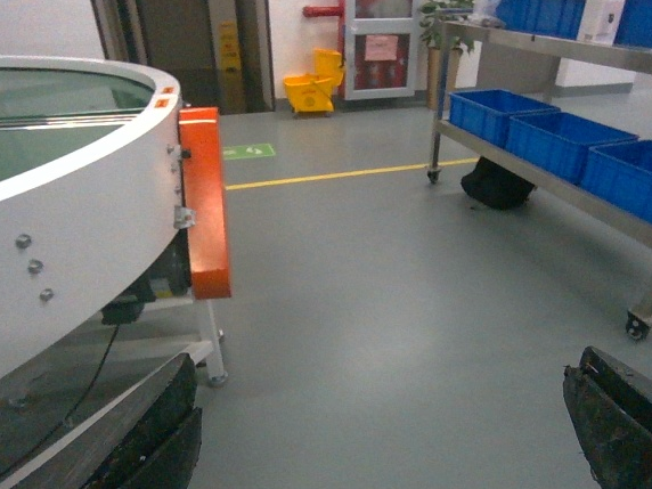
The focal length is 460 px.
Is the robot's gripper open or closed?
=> Open
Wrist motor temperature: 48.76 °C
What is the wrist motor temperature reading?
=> 48.76 °C
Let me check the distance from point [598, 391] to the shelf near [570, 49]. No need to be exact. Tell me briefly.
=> About 2.0m, straight-line.
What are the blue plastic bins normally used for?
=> Holding and sorting items
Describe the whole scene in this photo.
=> This looks like an indoor work area with a smooth grey floor and a yellow line across it. A curved white machine with an orange part stands on the left, and a wheeled metal rack holding blue bins is on the right. Gripper fingers show at the bottom corners, and there is a doorway and some yellow equipment at the back.
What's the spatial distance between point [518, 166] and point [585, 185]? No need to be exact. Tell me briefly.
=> Around 0.4m.
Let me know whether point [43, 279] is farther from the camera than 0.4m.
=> Yes
